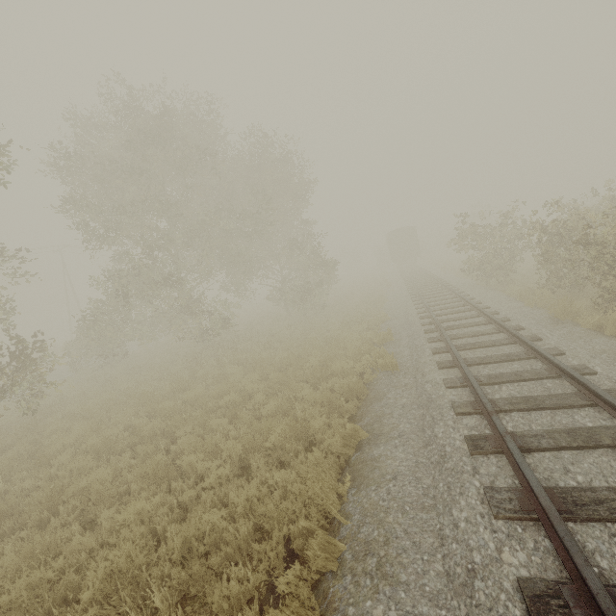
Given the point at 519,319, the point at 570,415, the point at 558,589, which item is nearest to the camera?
the point at 558,589

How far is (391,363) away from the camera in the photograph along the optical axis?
8070 millimetres

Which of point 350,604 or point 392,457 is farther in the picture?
point 392,457

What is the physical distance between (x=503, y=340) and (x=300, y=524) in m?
6.62

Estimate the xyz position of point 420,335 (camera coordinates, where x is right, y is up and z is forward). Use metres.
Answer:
(3.67, -0.90, 10.08)

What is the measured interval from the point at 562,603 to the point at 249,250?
19152 mm

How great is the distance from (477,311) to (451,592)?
9846 millimetres

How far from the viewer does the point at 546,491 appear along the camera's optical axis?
3330 millimetres

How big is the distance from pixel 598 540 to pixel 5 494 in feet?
36.5

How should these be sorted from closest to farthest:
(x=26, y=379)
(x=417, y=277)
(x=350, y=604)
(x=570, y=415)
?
(x=350, y=604) → (x=570, y=415) → (x=26, y=379) → (x=417, y=277)

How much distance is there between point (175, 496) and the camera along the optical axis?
18.8 feet

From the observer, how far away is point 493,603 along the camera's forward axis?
8.28ft

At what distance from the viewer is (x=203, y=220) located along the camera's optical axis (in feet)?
52.5

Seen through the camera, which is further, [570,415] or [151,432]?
[151,432]

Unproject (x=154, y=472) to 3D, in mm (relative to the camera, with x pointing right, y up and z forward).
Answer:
(-2934, -3137, 5887)

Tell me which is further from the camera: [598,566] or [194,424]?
[194,424]

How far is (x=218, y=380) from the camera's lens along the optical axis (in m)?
11.6

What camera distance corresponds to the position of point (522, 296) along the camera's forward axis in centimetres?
1234

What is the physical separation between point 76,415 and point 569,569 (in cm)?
1322

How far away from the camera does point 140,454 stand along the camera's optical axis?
24.6 feet

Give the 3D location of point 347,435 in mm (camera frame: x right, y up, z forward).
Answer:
(742, -2368, 5719)
